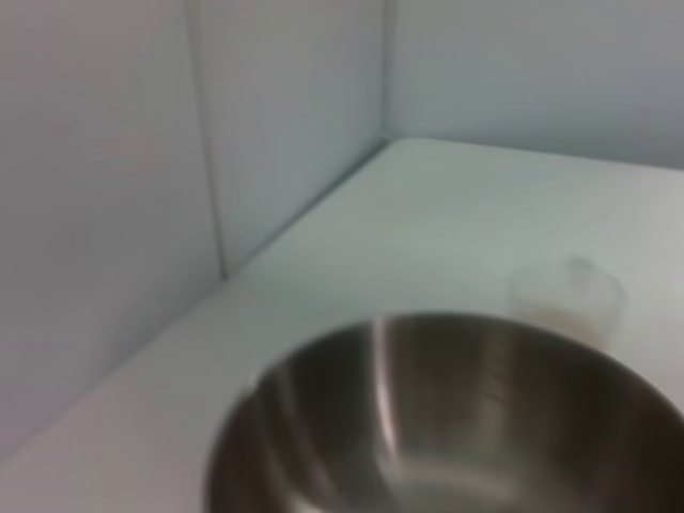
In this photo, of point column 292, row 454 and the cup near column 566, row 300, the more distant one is the cup near column 566, row 300.
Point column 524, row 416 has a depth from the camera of 36.7 centimetres.
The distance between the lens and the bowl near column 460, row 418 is 38.4 centimetres.
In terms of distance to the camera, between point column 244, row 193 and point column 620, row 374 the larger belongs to point column 244, row 193.
